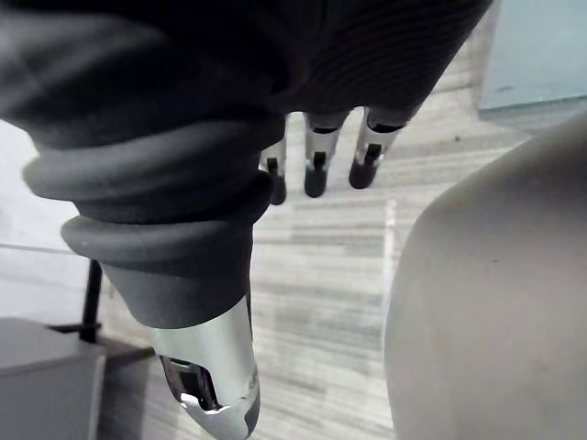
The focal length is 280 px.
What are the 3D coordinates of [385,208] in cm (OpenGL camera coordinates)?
(23.6, 5.6, -66.7)

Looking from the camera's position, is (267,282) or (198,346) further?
(267,282)

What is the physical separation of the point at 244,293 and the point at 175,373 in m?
0.02

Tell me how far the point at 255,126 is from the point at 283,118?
0.01m

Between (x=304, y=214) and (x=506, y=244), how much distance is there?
59.3 centimetres

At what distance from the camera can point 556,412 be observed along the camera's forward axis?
113 millimetres

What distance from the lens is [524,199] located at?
14.9cm

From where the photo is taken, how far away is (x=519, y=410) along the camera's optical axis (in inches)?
4.98

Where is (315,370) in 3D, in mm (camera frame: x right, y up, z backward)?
(63, -317, -634)

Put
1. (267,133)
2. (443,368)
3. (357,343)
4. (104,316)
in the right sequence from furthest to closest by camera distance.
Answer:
(104,316)
(357,343)
(443,368)
(267,133)

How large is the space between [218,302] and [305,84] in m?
0.05

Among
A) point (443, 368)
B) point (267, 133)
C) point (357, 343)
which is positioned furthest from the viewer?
point (357, 343)

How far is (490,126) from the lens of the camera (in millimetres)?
559

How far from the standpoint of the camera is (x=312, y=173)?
0.450ft

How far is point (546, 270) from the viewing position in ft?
0.42

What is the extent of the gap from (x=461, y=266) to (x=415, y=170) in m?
0.53

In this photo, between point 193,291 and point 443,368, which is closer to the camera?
point 193,291

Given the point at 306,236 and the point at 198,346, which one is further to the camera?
the point at 306,236

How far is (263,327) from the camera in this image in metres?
0.70

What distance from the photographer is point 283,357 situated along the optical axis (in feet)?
2.19

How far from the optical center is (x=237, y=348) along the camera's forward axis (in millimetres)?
69

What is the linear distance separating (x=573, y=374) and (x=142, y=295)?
16.2 centimetres

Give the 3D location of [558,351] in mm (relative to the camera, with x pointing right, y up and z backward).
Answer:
(115, -51, -116)
